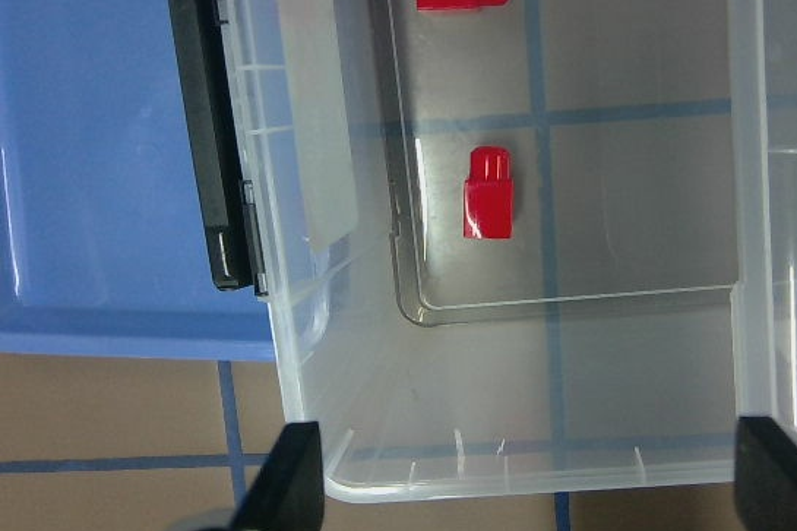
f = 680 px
1. Please work out how wide the red block at pixel (490,192) is. In m, please.
About 0.032 meters.
2. How long is the red block at pixel (490,192) please, in m?
Probably 0.060 meters.
